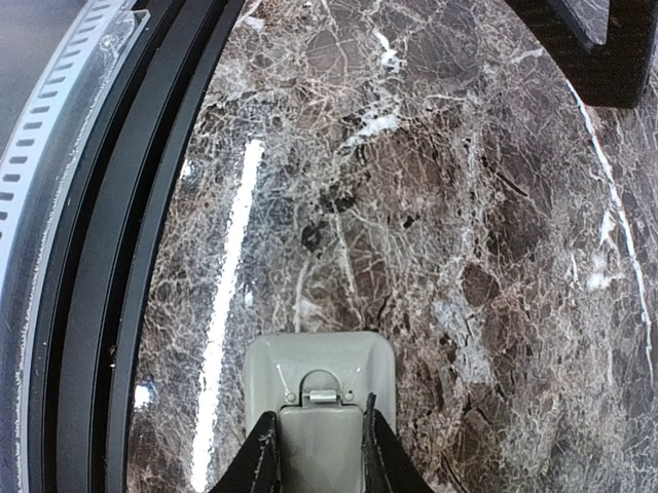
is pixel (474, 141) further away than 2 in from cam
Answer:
Yes
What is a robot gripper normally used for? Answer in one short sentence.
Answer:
It is used to grasp, hold and move objects.
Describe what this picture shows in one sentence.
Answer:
A gripper with dark fingers is at a light grey, rounded object with a small metal loop or clasp, on a glossy brown marble-patterned surface with white veins, with curved black strips and a slotted white strip along the left side.
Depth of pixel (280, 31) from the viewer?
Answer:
6.3 in
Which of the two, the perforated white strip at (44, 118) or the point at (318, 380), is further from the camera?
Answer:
The perforated white strip
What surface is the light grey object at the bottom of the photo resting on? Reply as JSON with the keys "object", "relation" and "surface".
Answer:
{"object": "light grey object", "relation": "on", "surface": "brown marble-patterned surface"}
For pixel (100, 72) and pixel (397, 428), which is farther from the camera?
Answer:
Pixel (100, 72)
